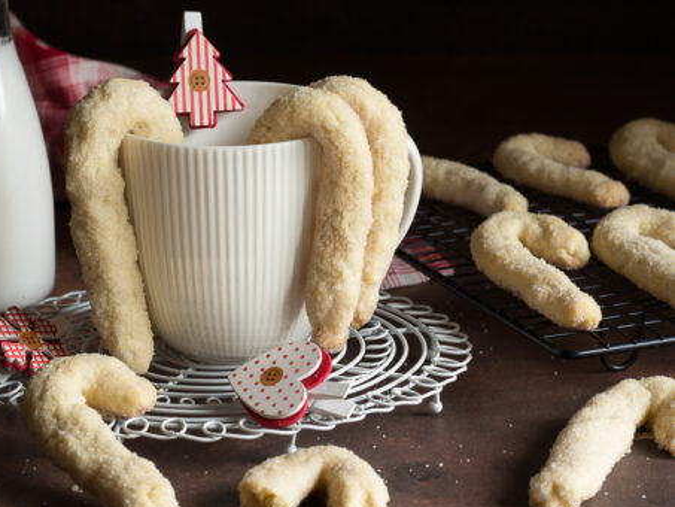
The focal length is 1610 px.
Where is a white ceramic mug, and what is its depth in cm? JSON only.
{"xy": [230, 231], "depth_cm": 64.4}
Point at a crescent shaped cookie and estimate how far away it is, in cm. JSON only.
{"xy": [111, 208], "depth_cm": 64.6}
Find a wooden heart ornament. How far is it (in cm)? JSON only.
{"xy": [280, 382], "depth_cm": 62.6}
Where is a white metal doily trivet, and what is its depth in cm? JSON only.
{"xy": [215, 407], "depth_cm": 63.5}
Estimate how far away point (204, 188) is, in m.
0.64
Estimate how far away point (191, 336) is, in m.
0.67
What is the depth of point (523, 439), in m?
0.64
